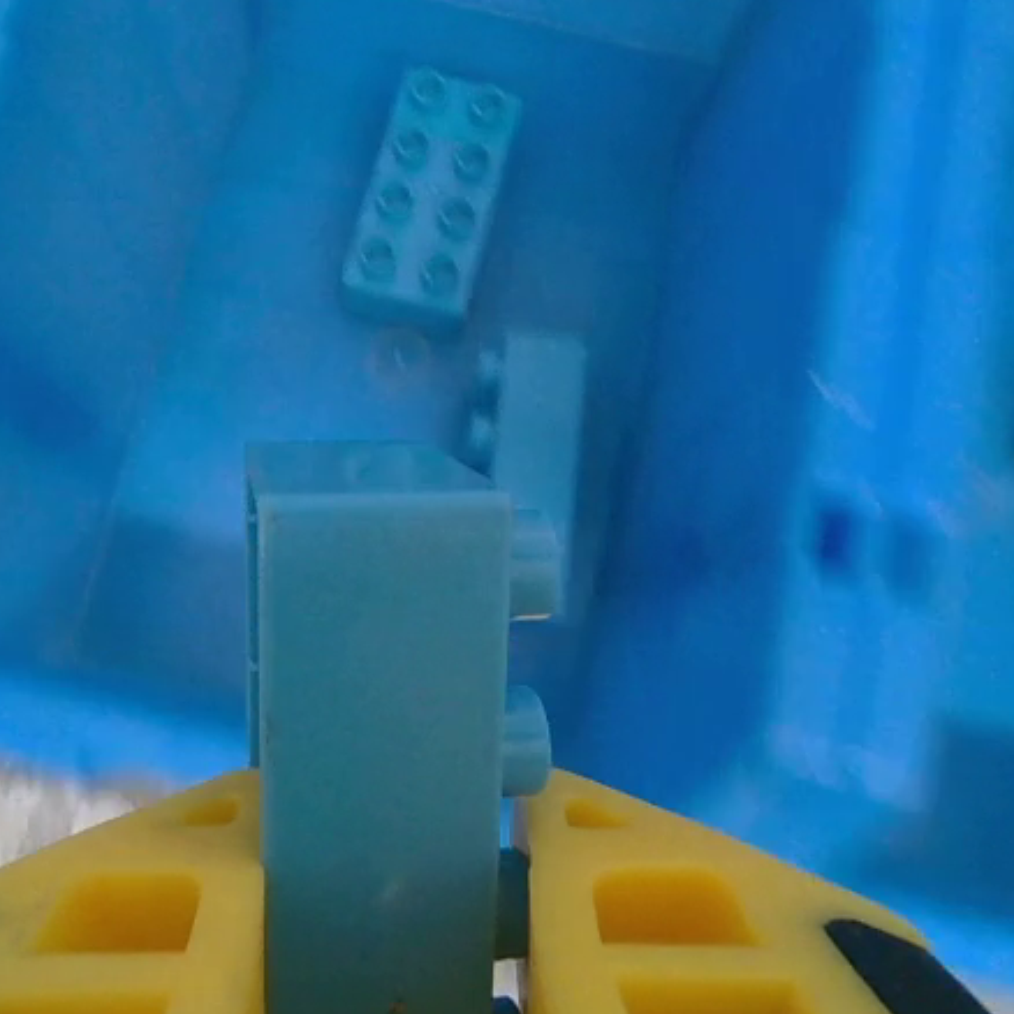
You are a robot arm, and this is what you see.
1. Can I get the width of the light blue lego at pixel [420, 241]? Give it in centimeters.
~3.1 cm
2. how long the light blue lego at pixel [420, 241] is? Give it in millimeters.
~66 mm
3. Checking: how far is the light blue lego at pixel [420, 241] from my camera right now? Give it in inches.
~9.0 in
